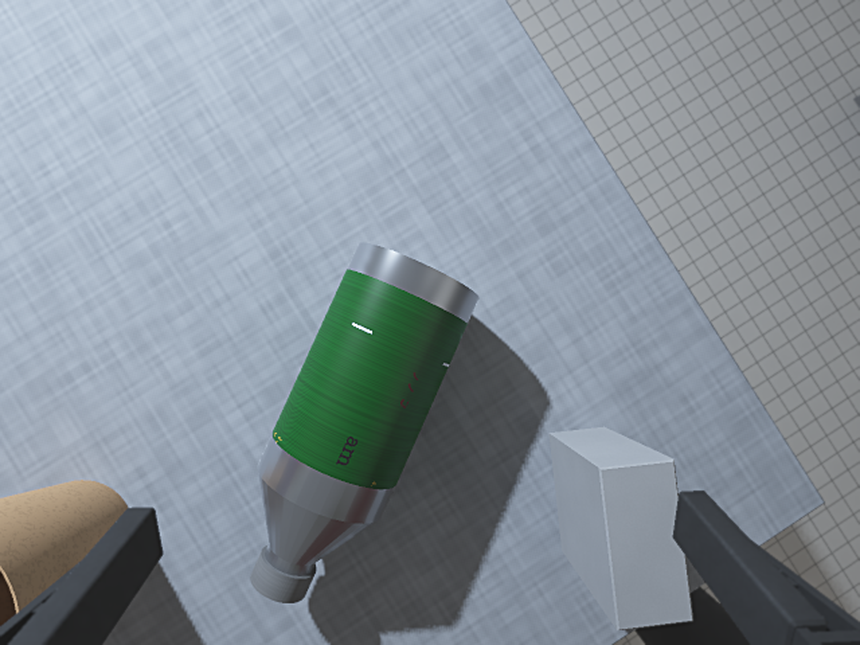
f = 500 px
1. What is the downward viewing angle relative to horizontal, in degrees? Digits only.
87
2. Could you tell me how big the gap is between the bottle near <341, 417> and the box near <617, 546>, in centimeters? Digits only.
7.3
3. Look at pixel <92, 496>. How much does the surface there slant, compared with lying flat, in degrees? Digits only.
83
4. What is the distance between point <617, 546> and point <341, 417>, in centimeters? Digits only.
13.2
